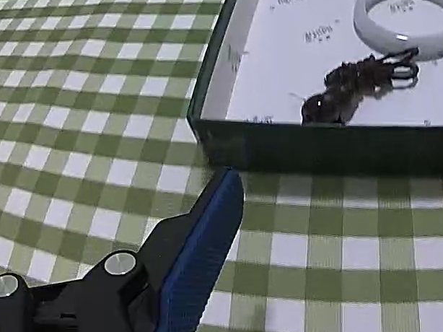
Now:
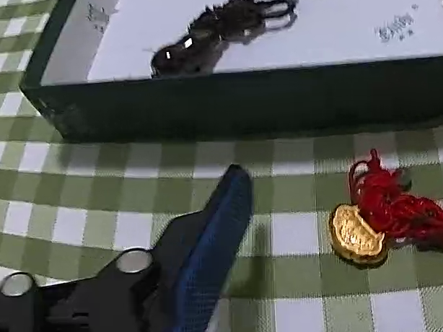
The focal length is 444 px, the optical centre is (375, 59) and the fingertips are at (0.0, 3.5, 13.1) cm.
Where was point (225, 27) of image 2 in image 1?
[360, 83]
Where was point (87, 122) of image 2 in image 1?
[246, 154]
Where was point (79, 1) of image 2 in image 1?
[224, 43]
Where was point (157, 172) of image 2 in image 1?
[309, 201]
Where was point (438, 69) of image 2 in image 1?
out of view
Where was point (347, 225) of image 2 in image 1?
out of view
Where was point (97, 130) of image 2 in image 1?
[249, 162]
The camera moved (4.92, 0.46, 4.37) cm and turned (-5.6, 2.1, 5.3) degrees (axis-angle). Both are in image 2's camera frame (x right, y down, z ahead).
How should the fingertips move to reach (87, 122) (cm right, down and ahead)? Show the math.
In image 1: (246, 154)
Lens distortion: too large to triangulate
Estimated depth ≈ 14.0 cm
Right of the camera ≈ -10.8 cm
Down from the camera ≈ 2.3 cm
Offset = (right, down, depth) - fingertips = (-10.8, 2.3, 14.0) - (0.0, 3.5, 13.1) = (-10.8, -1.2, 0.9) cm
Is that point where the fingertips would close? no
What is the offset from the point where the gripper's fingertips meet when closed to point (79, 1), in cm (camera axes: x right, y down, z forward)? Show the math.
In image 1: (224, 43)
Lens distortion: too large to triangulate
Estimated depth ≈ 16.9 cm
Right of the camera ≈ -13.6 cm
Down from the camera ≈ -2.7 cm
Offset = (right, down, depth) - fingertips = (-13.6, -2.7, 16.9) - (0.0, 3.5, 13.1) = (-13.6, -6.2, 3.8) cm
Is that point where the fingertips would close? no
